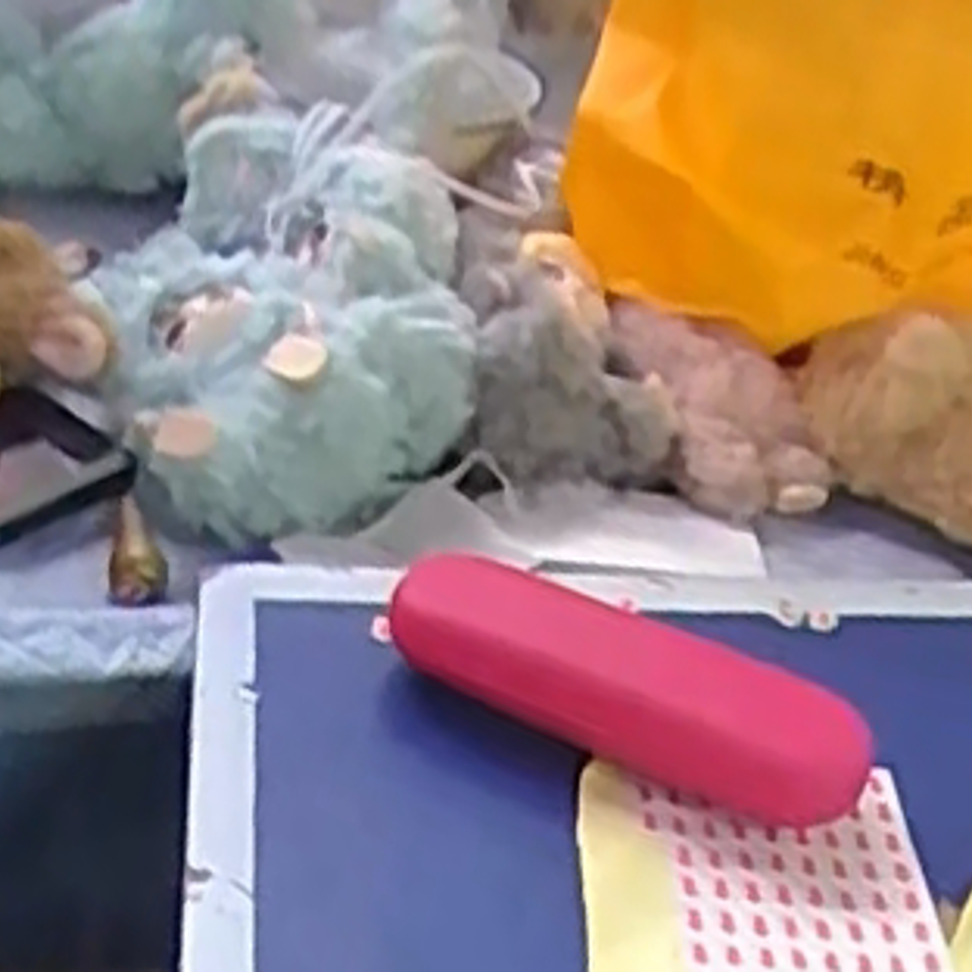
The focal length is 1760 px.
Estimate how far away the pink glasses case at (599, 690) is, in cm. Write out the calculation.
Endpoints: (388, 598), (865, 786)
True size ≈ 15.9 cm
Apparent size = sqrt((865 - 388)^2 + (786 - 598)^2) = 513 px
Distance from the camera = focal length * true size / apparent size = 1760 * 15.9 / 513 = 54.5 cm
